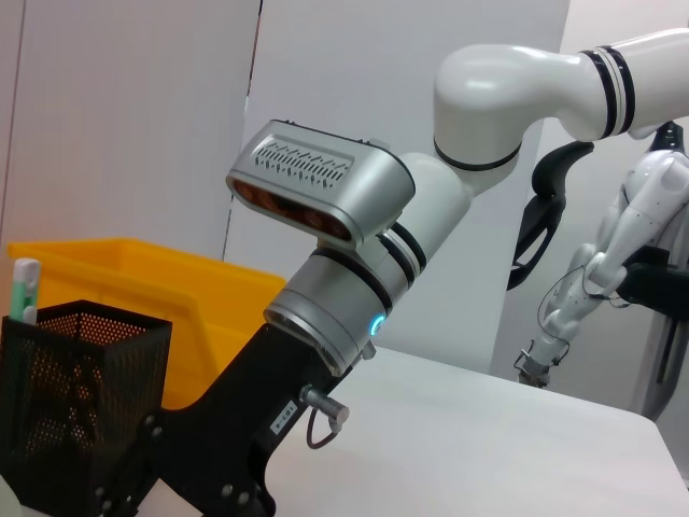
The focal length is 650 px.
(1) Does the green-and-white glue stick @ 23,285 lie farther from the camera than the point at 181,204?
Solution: No.
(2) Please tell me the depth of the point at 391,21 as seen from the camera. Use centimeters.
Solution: 84.9 centimeters.
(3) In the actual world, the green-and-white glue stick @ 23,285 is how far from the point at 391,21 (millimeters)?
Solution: 622 millimeters.
